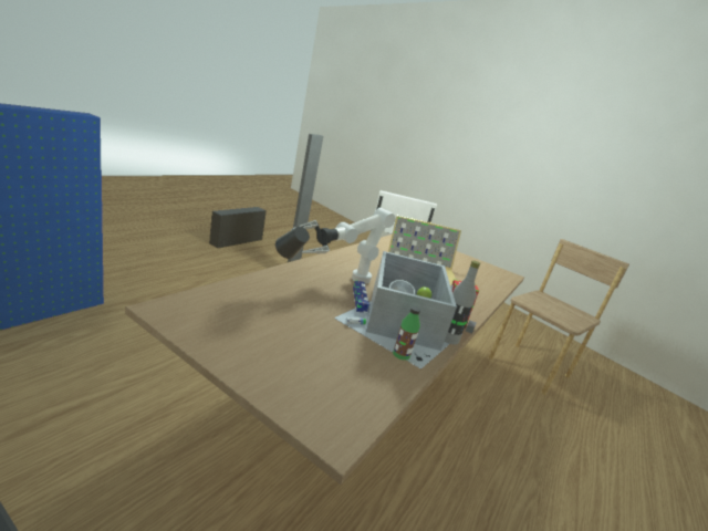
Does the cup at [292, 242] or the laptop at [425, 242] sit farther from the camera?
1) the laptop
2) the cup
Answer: 1) the laptop
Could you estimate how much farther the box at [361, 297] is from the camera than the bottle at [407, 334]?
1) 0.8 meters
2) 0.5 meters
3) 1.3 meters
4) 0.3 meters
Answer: 4) 0.3 meters
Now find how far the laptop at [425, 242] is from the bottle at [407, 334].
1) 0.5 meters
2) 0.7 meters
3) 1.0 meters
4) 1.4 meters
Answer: 3) 1.0 meters
